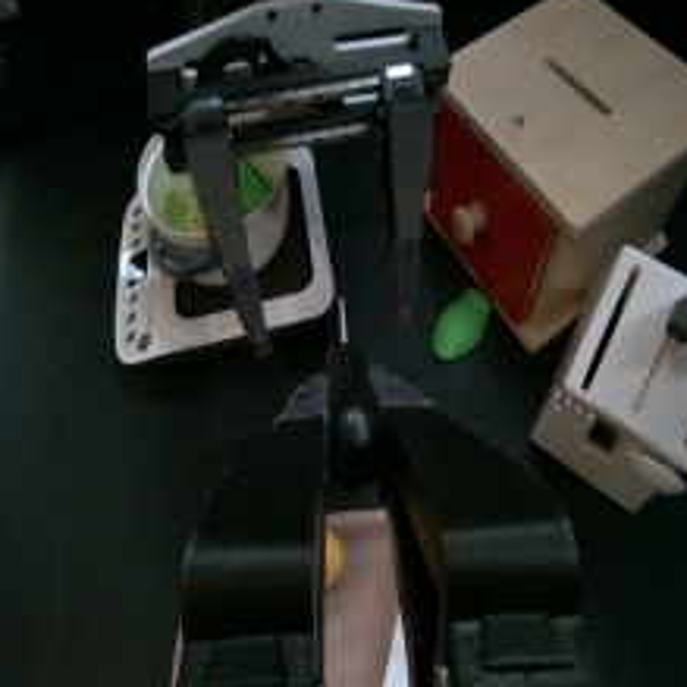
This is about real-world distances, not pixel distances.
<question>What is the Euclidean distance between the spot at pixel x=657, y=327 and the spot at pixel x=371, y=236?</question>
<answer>25.3cm.</answer>
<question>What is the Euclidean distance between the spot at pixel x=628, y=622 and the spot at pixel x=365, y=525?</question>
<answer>16.4cm.</answer>
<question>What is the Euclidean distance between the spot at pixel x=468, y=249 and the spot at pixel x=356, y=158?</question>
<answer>15.6cm.</answer>
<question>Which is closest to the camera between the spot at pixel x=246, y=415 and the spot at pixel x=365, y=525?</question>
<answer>The spot at pixel x=365, y=525.</answer>
